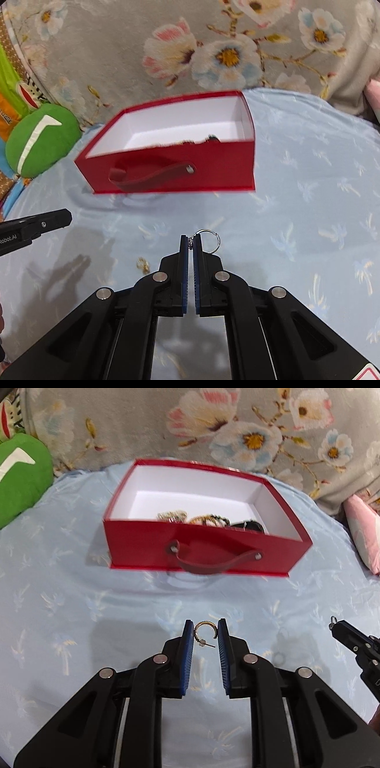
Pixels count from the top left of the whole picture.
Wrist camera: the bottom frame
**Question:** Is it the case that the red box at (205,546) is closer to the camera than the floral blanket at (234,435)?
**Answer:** Yes

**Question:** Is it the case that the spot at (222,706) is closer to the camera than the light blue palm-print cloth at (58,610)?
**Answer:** Yes

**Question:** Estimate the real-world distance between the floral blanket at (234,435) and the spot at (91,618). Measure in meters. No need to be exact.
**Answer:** 0.56 m

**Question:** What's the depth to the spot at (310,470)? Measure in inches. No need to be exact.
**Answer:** 18 in

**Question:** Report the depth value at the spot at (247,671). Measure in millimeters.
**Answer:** 68 mm

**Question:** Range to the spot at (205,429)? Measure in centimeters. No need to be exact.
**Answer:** 37 cm

